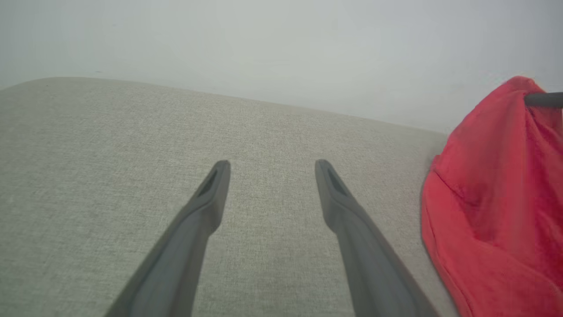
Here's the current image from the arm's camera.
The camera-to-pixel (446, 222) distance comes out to 0.216 m.
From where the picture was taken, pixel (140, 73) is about 0.502 m away.
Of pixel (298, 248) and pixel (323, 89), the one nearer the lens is pixel (298, 248).
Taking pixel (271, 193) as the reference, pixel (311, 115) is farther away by 0.167 m.
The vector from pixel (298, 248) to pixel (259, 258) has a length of 0.032 m.
